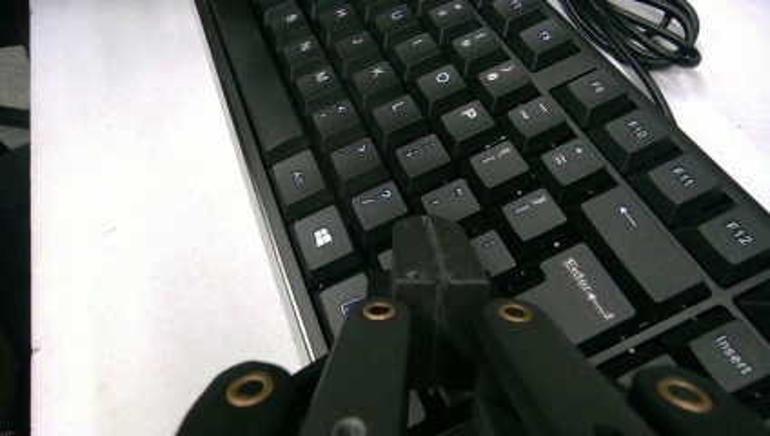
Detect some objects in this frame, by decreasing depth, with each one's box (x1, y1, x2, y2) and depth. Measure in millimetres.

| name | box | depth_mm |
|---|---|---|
| black coiled cable | [559, 0, 701, 120] | 147 |
| black keyboard | [198, 0, 770, 420] | 113 |

